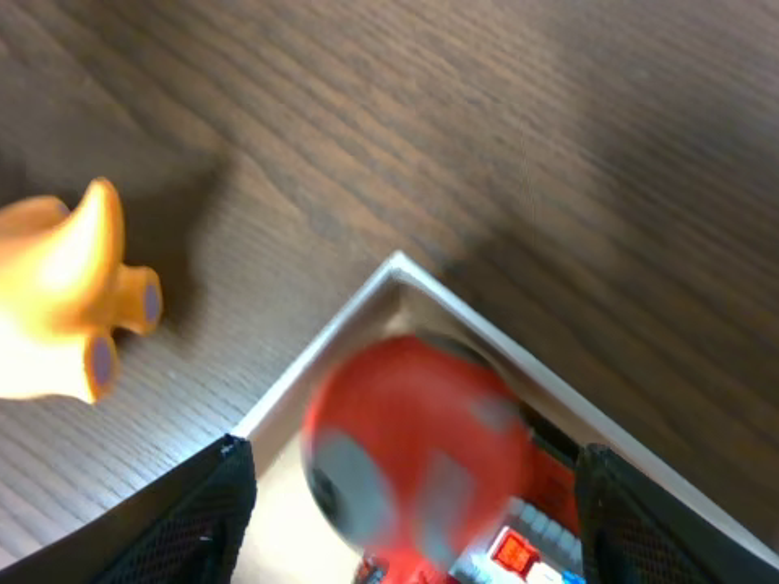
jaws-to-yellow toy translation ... left by 119 millimeters / up by 7 millimeters / forward by 77 millimeters
